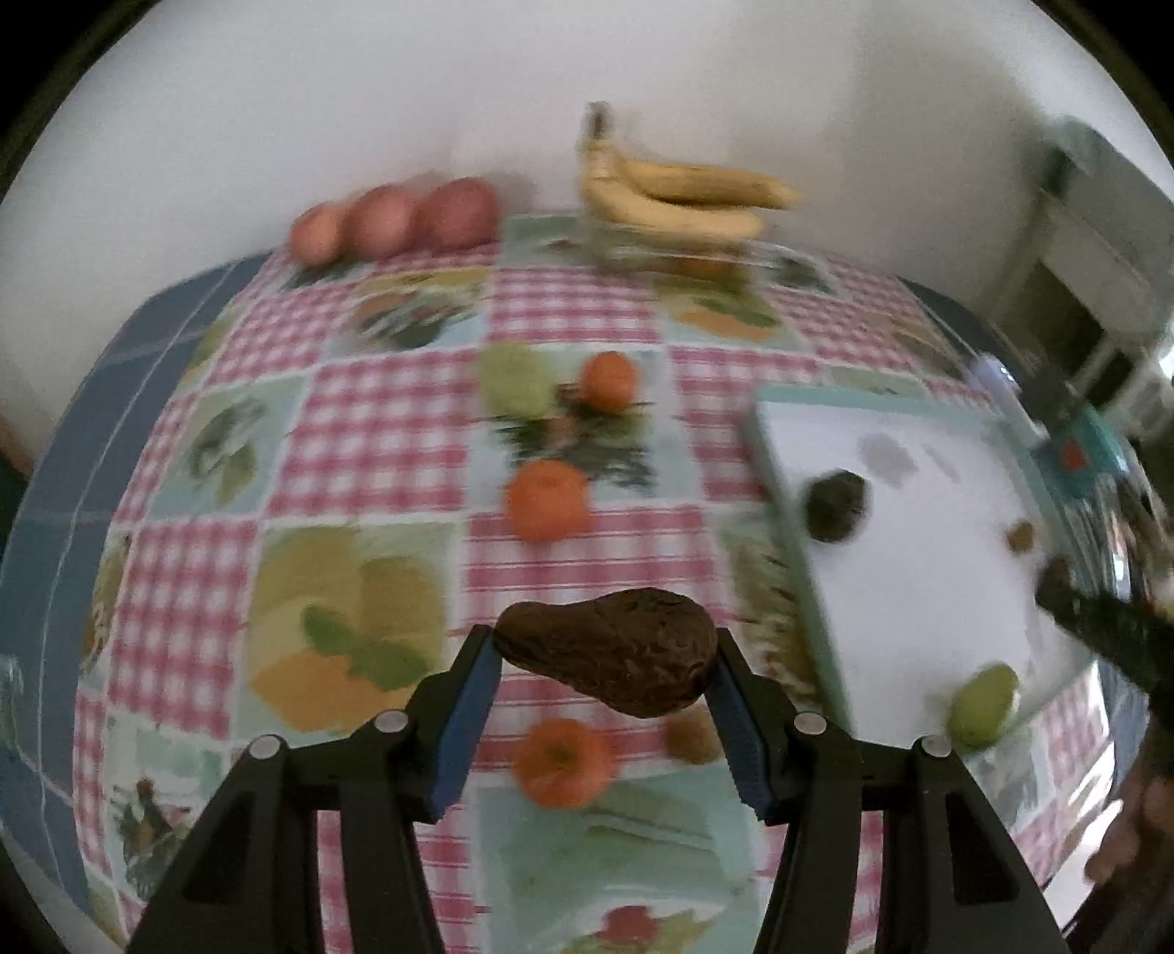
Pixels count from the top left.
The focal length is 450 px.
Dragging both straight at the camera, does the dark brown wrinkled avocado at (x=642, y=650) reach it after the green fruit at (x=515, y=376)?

No

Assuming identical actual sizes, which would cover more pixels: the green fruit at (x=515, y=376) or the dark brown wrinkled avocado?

The dark brown wrinkled avocado

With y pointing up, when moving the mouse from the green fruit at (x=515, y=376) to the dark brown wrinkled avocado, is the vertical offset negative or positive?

Negative

